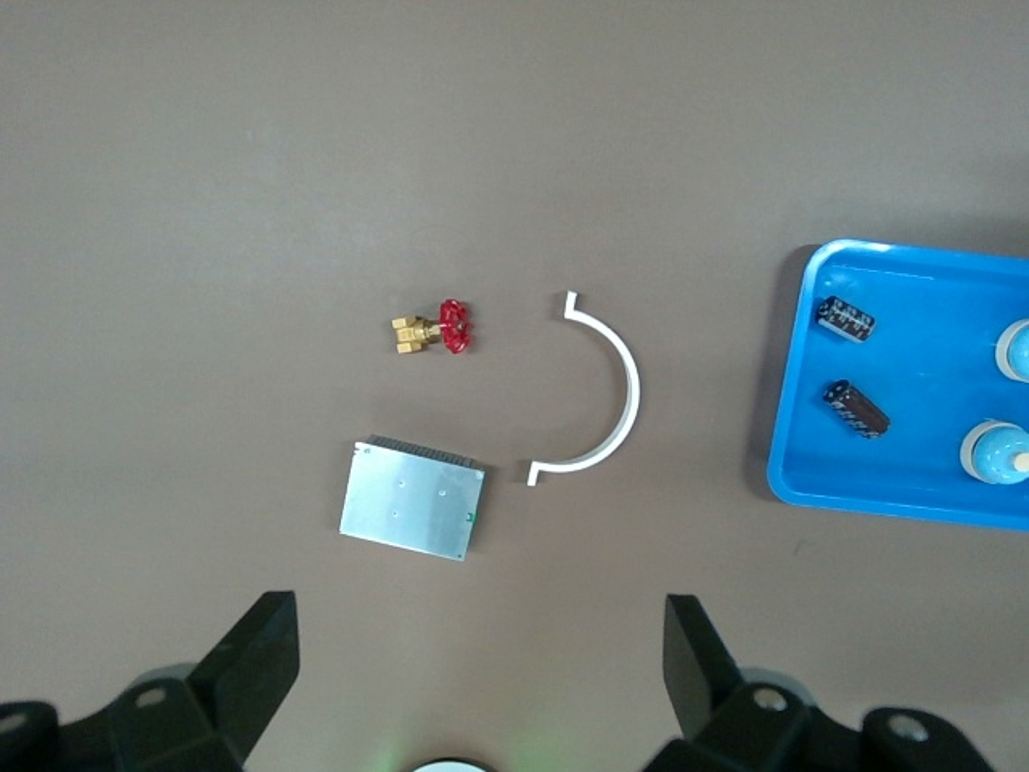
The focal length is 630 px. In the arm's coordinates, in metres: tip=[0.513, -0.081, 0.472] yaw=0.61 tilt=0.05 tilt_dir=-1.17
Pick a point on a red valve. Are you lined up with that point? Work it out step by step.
Red valve: at (455, 328)
Spot straight below the gripper: (514, 391)
Error right in the image ≈ -0.052 m
Error up in the image ≈ 0.067 m
Image right, in the arm's axes = (cos(yaw), sin(yaw)) = (cos(0.61), sin(0.61)) = (0.820, 0.573)
Image up, in the arm's axes = (-sin(yaw), cos(yaw)) = (-0.573, 0.820)
Move = error right × image right + error up × image up = -0.052 × (0.820, 0.573) + 0.067 × (-0.573, 0.820) = (-0.081, 0.025) m
New position = tip + move = (0.513, -0.081) + (-0.081, 0.025) = (0.432, -0.056) m
Length of the move = √((-0.081)² + 0.025²) = 0.085 m
Lined up (within 0.02 m)? 0.085 ≥ 0.02, so no
